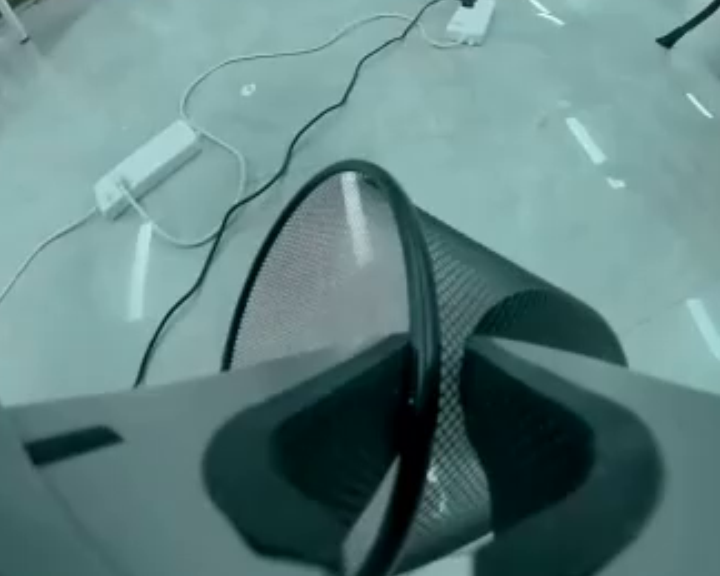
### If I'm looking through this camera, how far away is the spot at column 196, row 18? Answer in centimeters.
81.6

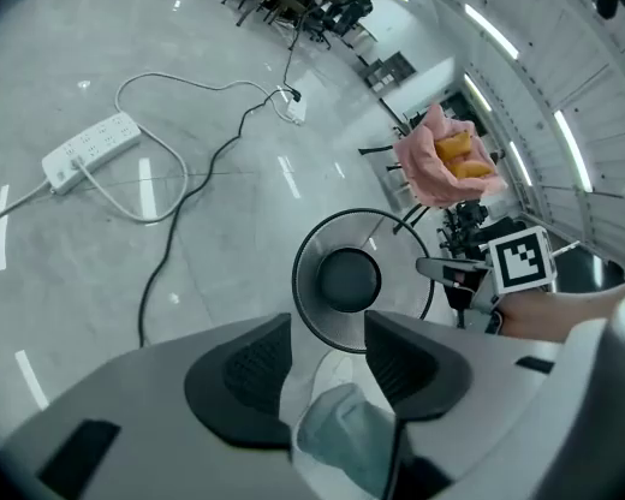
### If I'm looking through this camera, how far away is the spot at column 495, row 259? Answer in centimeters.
14.8

